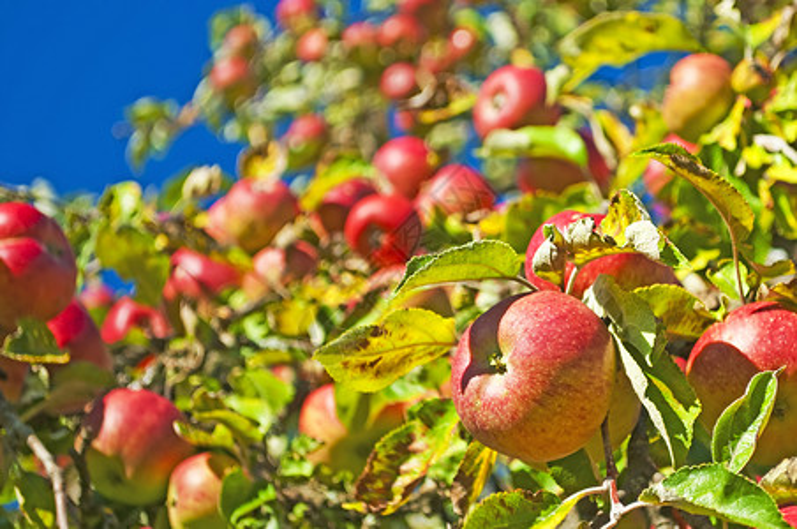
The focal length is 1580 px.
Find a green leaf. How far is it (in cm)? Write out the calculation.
Position in the image: (648, 364)
Endpoints: (603, 275), (688, 450)
Size in pixels = sqrt((688 - 603)^2 + (450 - 275)^2) = 195 px
Physical size: about 8.3 cm
Depth = focal length * physical size / size in pixels = 1580 * 8.3 / 195 = 67.3 cm
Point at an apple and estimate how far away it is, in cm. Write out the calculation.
Position in the image: (535, 376)
Endpoints: (494, 448), (577, 300)
Size in pixels = sqrt((577 - 494)^2 + (448 - 300)^2) = 170 px
Physical size: about 7.2 cm
Depth = focal length * physical size / size in pixels = 1580 * 7.2 / 170 = 66.9 cm
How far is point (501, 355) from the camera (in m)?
0.68
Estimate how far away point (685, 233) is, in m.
0.88
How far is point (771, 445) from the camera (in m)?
0.71
